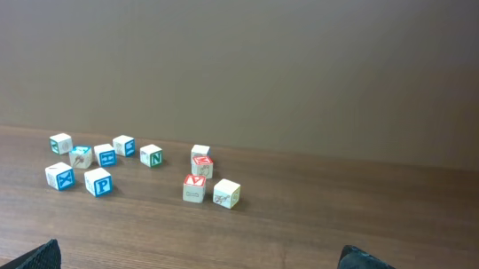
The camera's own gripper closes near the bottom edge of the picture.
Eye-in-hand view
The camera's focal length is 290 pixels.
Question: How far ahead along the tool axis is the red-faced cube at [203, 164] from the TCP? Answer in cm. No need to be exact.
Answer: 37 centimeters.

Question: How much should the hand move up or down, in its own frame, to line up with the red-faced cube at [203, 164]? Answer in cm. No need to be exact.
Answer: 15 centimeters down.

